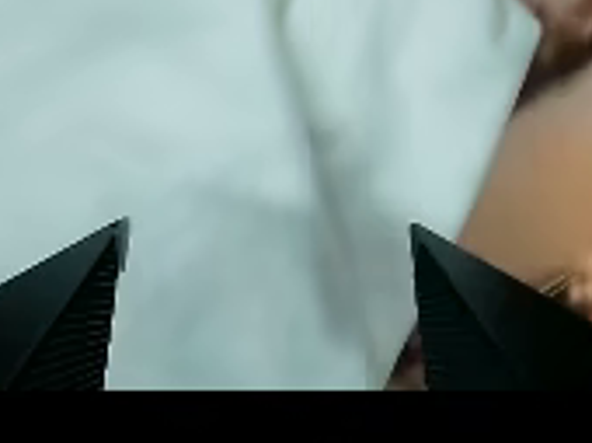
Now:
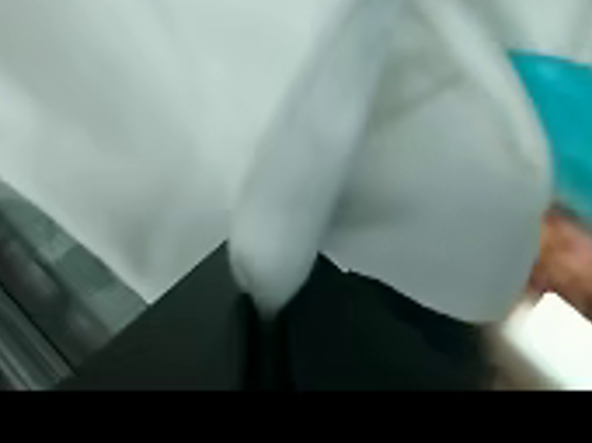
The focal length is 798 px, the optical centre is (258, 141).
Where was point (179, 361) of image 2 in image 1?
on the gripper
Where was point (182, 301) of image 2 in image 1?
on the gripper
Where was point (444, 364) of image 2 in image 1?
on the gripper
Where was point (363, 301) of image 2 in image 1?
on the gripper
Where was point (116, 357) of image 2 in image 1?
on the gripper
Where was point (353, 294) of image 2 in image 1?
on the gripper
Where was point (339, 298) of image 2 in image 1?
on the gripper
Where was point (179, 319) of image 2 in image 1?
on the gripper
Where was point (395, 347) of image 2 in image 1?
on the gripper
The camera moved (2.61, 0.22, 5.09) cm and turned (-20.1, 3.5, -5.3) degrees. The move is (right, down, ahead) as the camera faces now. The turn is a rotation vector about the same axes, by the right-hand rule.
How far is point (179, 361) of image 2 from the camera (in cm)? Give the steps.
In image 1: it moves with the camera, so can't triangulate
Estimated depth ≈ 12.7 cm
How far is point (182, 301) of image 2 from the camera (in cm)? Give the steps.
In image 1: it moves with the camera, so can't triangulate
Estimated depth ≈ 14.4 cm
